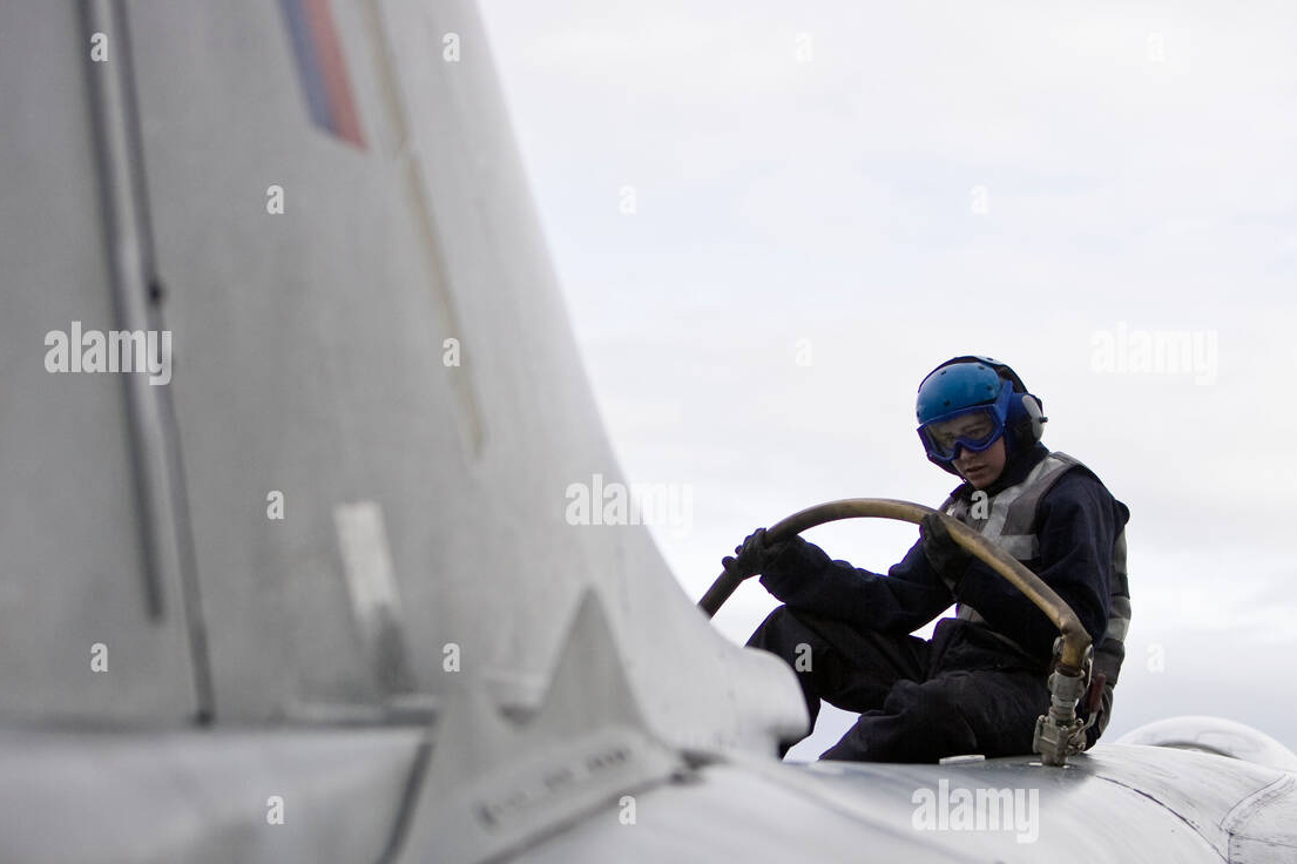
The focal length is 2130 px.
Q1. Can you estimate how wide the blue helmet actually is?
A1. The blue helmet measures 0.9 feet across.

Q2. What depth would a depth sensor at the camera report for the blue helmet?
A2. From the viewpoint of this photo, the blue helmet is 15.0 feet away.

